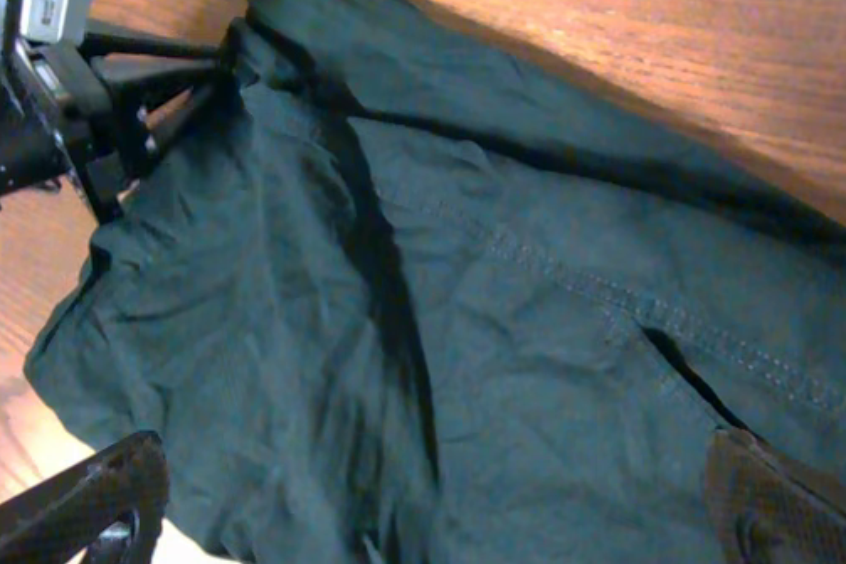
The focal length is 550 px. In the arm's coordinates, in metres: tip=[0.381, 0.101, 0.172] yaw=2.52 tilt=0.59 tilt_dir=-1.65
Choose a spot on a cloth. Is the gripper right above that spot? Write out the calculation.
Cloth: at (537, 345)
Spot straight below the gripper: (549, 377)
Error right in the picture ≈ -0.005 m
Error up in the picture ≈ 0.014 m
Picture right, in the arm's axes = (cos(yaw), sin(yaw)) = (cos(2.52), sin(2.52)) = (-0.813, 0.582)
Picture up, in the arm's axes = (-sin(yaw), cos(yaw)) = (-0.582, -0.813)
Move = error right × picture right + error up × picture up = -0.005 × (-0.813, 0.582) + 0.014 × (-0.582, -0.813) = (-0.004, -0.014) m
Goal = tip + move = (0.381, 0.101) + (-0.004, -0.014) = (0.377, 0.087) m
Length of the move = √((-0.004)² + (-0.014)²) = 0.015 m
Lined up (within 0.02 m)? 0.015 < 0.02, so yes
